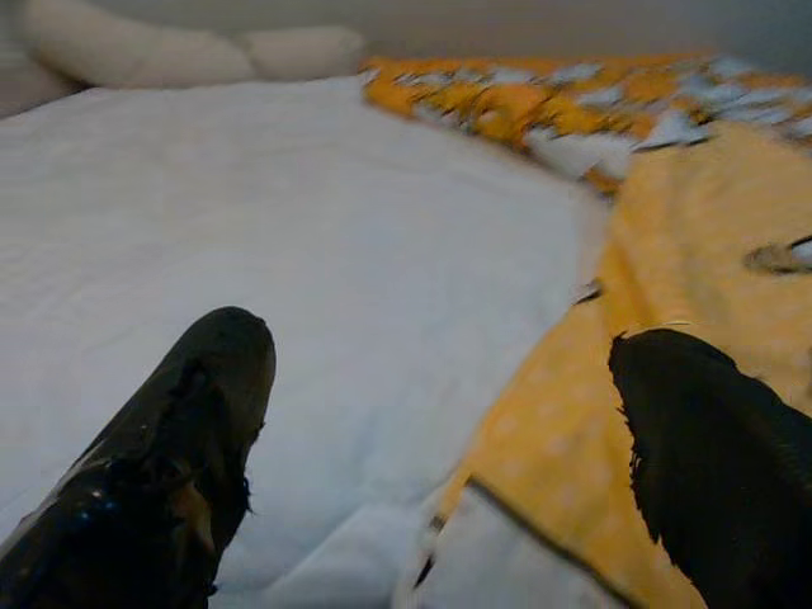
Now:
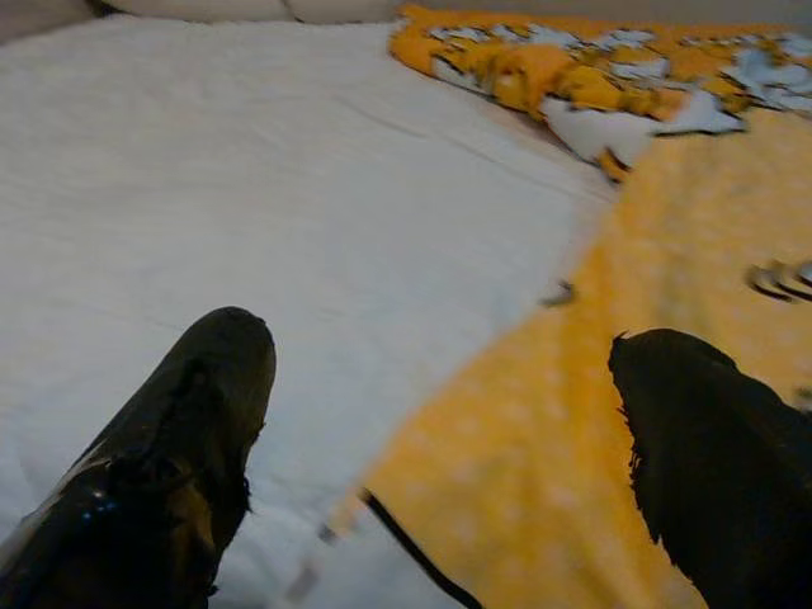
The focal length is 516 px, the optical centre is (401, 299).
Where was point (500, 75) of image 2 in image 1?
[481, 112]
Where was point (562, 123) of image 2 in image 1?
[549, 148]
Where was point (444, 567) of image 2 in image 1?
[552, 532]
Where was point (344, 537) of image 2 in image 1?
[453, 521]
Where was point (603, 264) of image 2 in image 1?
[622, 262]
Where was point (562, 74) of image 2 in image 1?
[539, 105]
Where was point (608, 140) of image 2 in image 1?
[594, 158]
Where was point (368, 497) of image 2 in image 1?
[470, 482]
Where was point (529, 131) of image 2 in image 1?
[514, 159]
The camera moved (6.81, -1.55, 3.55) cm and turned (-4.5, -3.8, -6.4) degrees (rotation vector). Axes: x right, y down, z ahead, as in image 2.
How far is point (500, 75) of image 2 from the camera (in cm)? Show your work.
Same point in image 1: (481, 112)
Lens distortion: small
Without the rotation = (481, 112) rotated by (4.5, 3.8, 6.4) degrees = (543, 74)
Shift in x = 543 - 500 = 43 px
Pixels from centre = 543 - 401 = 142 px
Depth = (focal length * move right - pixels from centre * move ahead) / shift = (516 * 6.81 - 142 * 3.55) / 43 = (3513.96 - 504.1) / 43 = 3009.86 / 43 = 70.0 cm
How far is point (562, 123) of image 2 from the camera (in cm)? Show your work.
Same point in image 1: (549, 148)
Lens distortion: small
Without the rotation = (549, 148) rotated by (4.5, 3.8, 6.4) degrees = (610, 119)
Shift in x = 610 - 562 = 48 px
Pixels from centre = 610 - 401 = 209 px
Depth = (focal length * move right - pixels from centre * move ahead) / shift = (516 * 6.81 - 209 * 3.55) / 48 = (3513.96 - 741.95) / 48 = 2772.01 / 48 = 57.8 cm
